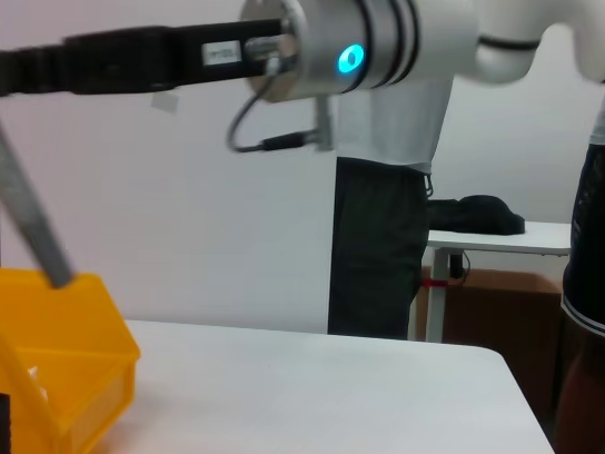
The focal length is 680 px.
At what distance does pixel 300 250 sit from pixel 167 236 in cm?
16.2

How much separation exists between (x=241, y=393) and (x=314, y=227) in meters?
0.252

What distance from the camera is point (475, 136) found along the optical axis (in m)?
2.657

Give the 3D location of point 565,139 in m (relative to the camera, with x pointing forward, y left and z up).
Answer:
(2.648, -1.021, 0.339)

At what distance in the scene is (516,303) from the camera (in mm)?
2458

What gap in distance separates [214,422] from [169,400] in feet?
0.196

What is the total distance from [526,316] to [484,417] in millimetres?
1996

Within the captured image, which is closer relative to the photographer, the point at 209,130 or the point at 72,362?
the point at 72,362

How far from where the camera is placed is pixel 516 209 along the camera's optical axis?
269.2 centimetres

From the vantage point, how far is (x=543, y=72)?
8.583 feet

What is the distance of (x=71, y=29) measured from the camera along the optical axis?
0.791 m

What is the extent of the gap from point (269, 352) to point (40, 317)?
273 mm

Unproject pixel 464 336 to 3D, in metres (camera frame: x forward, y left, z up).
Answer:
(2.495, -0.596, -0.404)

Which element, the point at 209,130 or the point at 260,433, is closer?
the point at 260,433

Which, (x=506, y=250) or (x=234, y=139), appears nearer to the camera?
(x=234, y=139)

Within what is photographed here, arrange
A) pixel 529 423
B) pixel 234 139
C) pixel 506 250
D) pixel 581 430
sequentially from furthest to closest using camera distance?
pixel 506 250
pixel 581 430
pixel 234 139
pixel 529 423

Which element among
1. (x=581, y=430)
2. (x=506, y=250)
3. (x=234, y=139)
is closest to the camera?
(x=234, y=139)

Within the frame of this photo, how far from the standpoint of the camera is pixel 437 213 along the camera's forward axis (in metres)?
2.178

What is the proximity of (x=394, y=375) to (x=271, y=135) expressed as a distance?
308mm

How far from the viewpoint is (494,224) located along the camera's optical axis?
2076mm

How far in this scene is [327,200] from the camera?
80.0 cm

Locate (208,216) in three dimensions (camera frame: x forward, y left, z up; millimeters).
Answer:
(812, 113, 13)

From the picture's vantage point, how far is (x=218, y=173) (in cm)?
80.3
